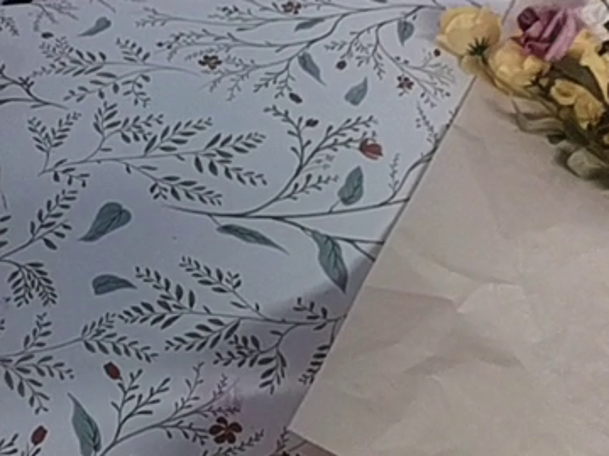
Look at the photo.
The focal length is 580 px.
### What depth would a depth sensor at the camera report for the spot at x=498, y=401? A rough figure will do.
29 cm.

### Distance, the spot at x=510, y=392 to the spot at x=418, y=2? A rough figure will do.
34 cm.

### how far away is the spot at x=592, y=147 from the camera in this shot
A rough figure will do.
40 cm.

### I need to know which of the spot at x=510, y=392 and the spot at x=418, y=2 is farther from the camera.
The spot at x=418, y=2.

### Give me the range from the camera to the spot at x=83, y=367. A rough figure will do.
27 cm.

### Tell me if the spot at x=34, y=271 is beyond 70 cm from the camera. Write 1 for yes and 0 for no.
0

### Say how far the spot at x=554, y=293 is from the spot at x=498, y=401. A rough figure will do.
9 cm.

